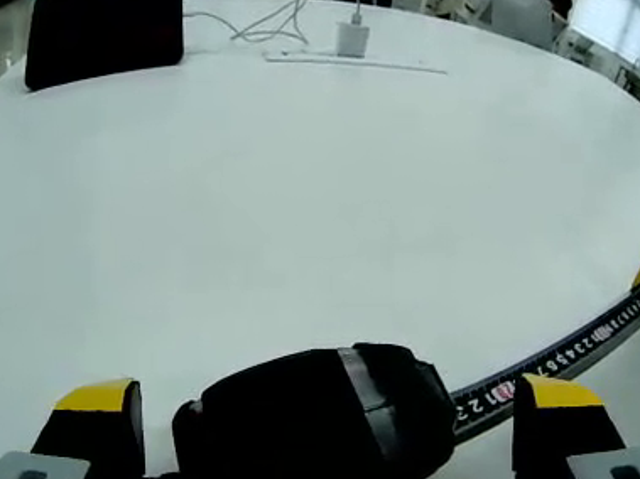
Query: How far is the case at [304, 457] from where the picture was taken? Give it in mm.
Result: 65 mm
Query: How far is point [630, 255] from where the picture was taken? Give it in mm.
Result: 257 mm
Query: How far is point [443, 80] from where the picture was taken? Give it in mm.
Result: 497 mm
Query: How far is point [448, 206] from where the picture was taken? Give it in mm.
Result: 267 mm
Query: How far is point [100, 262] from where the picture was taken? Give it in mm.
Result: 186 mm
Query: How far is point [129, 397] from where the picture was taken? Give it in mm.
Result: 83 mm
